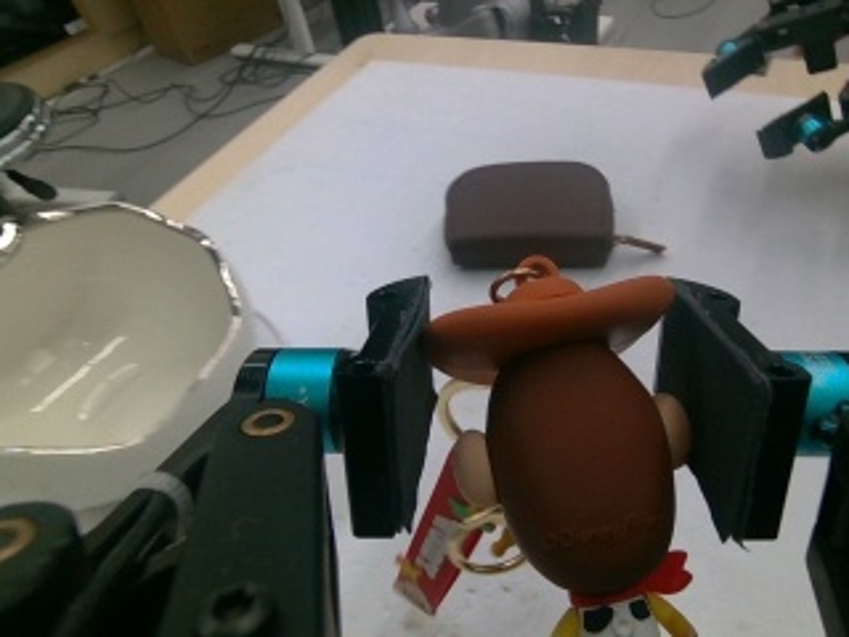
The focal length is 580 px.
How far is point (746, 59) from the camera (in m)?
0.371
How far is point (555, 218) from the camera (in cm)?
35.3
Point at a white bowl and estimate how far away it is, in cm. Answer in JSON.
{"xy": [96, 335], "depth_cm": 29.1}
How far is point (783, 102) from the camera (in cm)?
48.3
